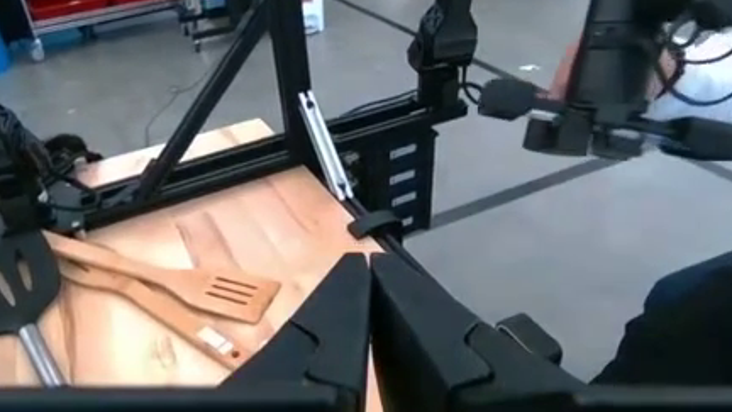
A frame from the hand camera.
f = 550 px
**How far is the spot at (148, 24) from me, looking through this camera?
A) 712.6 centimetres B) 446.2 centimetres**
B) 446.2 centimetres

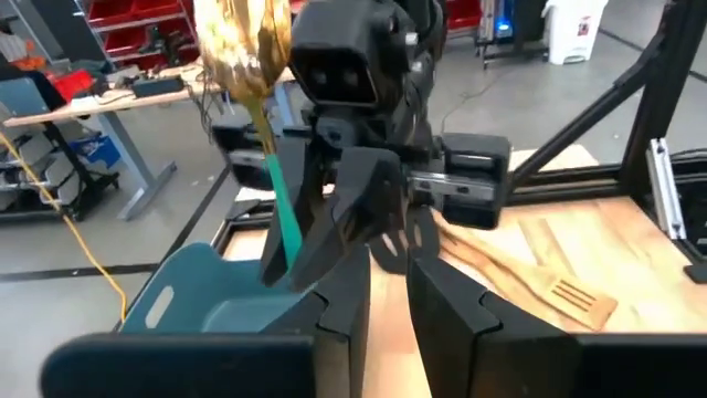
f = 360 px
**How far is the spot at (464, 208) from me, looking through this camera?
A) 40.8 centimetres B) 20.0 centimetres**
B) 20.0 centimetres

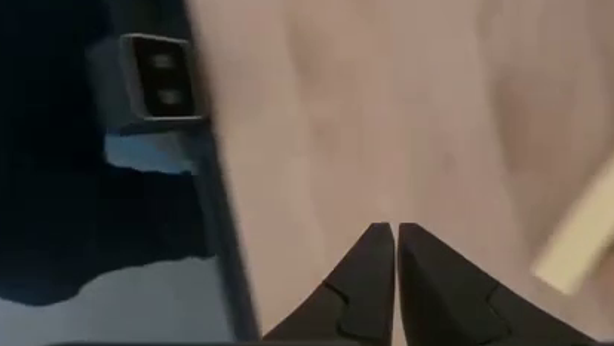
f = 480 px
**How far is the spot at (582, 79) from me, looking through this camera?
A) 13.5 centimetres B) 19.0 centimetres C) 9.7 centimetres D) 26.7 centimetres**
B) 19.0 centimetres

